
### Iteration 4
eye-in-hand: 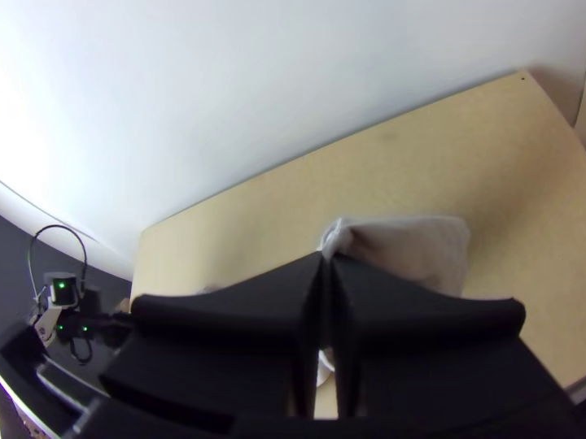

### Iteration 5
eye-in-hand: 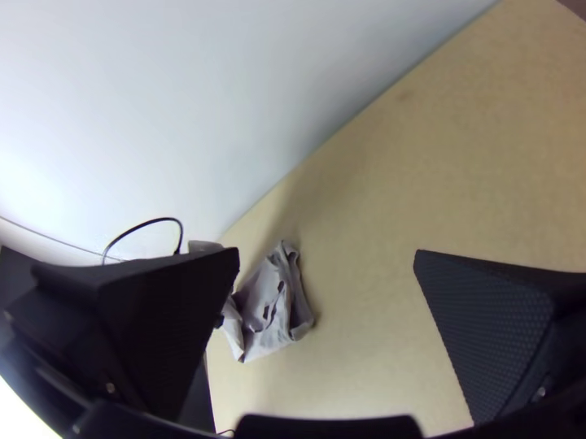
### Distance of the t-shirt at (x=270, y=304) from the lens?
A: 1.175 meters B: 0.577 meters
B: 0.577 meters

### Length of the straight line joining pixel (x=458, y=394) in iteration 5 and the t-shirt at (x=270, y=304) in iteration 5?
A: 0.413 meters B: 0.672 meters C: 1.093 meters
A: 0.413 meters

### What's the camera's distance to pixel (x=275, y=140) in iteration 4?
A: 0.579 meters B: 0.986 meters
A: 0.579 meters

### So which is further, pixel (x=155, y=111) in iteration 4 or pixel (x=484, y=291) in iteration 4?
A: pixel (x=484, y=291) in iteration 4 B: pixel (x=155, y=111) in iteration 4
B: pixel (x=155, y=111) in iteration 4

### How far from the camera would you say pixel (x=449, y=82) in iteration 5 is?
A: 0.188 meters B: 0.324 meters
B: 0.324 meters

